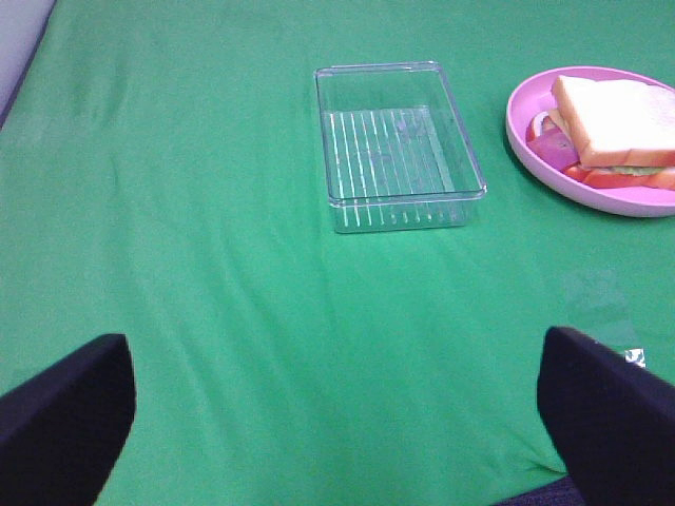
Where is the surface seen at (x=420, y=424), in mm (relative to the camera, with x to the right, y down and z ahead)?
(58, 134, 360)

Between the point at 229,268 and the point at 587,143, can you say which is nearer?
the point at 229,268

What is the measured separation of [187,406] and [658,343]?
13.95 inches

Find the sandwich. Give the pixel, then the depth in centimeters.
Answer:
[622, 128], 48.3 centimeters

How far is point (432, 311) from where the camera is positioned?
41.5cm

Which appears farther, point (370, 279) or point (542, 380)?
point (370, 279)

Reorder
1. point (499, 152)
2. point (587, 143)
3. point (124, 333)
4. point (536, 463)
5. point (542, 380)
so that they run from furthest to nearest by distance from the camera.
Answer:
1. point (499, 152)
2. point (587, 143)
3. point (124, 333)
4. point (536, 463)
5. point (542, 380)

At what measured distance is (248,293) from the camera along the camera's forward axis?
0.422 meters

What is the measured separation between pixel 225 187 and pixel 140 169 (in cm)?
8.8

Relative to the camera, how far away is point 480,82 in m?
0.612

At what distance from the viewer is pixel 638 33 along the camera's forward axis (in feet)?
2.242

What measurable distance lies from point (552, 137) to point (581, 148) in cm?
3.2

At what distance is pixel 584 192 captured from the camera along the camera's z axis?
465 mm

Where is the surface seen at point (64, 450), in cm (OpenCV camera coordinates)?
(-4.8, 3.9, 9.2)

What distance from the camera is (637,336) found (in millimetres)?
405

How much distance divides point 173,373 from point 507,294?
0.878 ft

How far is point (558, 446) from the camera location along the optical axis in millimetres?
113

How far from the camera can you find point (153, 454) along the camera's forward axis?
34.4cm
